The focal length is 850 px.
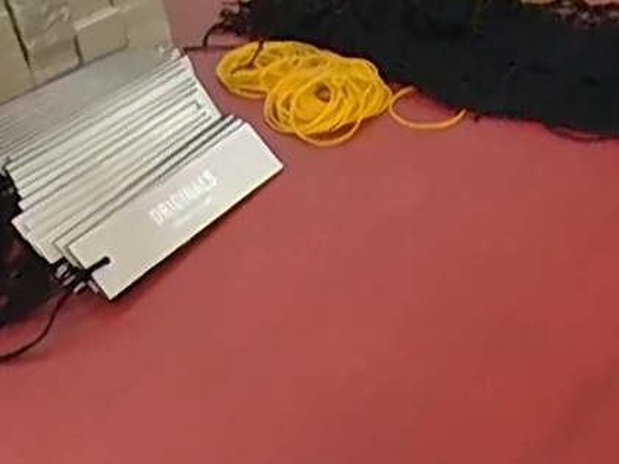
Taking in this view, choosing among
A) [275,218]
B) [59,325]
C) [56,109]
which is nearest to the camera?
[59,325]

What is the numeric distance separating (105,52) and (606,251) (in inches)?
12.46

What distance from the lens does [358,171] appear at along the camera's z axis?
0.47 metres

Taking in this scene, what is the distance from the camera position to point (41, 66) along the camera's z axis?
0.50 m

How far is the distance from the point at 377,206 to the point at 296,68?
0.13 m

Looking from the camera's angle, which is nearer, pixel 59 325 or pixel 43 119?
pixel 59 325

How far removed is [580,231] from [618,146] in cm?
6.6

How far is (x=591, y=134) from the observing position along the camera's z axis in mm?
469

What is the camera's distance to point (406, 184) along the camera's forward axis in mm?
451

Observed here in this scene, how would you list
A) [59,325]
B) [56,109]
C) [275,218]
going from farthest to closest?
[56,109], [275,218], [59,325]

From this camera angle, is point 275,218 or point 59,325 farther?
point 275,218

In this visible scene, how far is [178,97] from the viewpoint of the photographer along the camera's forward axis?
49.5 centimetres

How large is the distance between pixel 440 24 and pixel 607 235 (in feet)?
0.57

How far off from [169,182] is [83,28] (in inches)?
5.59

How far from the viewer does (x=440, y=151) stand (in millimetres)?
464

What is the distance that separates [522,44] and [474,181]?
10.6 centimetres

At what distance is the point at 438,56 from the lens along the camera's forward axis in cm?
51.4

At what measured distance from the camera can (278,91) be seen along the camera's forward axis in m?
0.51

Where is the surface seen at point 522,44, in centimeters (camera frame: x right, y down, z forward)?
(12.2, -10.8, 49.6)

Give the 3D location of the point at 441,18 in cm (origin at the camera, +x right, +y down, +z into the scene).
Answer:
(8.0, -13.0, 52.1)

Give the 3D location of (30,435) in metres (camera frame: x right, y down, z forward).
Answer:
(-0.119, 0.087, 0.359)

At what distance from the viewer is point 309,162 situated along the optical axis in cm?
47.5

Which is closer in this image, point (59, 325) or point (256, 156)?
point (59, 325)
